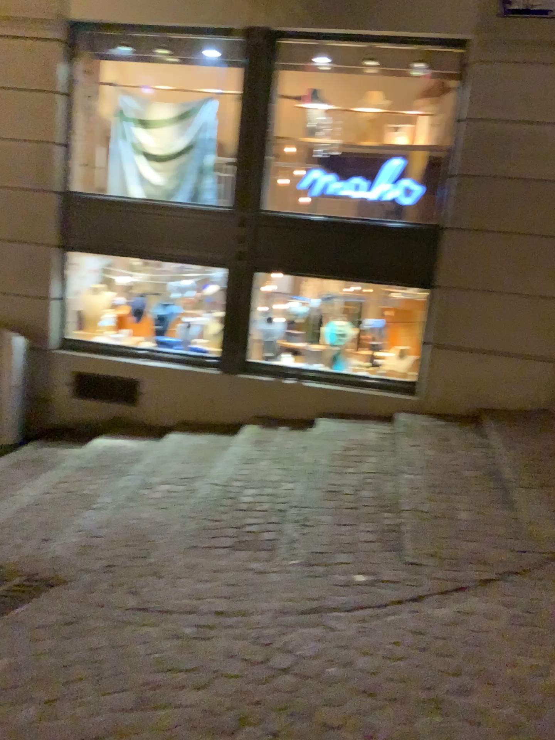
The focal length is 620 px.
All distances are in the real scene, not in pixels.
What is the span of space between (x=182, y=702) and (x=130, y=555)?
1207 millimetres

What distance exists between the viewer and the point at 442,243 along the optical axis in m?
4.98

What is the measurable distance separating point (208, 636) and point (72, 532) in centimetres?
134

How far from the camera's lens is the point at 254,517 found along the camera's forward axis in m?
3.49

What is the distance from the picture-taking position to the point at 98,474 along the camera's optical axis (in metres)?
4.36

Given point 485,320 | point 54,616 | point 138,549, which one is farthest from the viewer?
point 485,320

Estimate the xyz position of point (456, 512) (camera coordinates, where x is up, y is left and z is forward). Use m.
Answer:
(-0.82, -0.99, 3.38)

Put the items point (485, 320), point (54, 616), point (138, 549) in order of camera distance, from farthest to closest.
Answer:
point (485, 320) → point (138, 549) → point (54, 616)

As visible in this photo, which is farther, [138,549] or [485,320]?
[485,320]

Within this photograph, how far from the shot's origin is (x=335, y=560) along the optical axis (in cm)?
295

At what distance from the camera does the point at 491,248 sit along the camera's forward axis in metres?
4.88

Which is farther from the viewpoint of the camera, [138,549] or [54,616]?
[138,549]

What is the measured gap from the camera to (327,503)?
143 inches

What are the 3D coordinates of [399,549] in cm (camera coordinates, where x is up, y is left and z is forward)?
(-92, -60, 302)

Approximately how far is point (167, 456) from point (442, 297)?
2.52 meters

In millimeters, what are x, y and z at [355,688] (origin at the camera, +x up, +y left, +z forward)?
(-1083, -263, 2043)

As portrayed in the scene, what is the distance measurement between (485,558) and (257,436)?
238cm

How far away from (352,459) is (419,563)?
4.77ft

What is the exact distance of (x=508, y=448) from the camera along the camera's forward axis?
425 cm

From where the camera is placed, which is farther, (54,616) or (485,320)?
(485,320)

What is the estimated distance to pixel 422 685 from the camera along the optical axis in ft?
6.70

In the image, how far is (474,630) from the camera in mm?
2350

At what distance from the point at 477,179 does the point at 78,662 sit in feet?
14.2
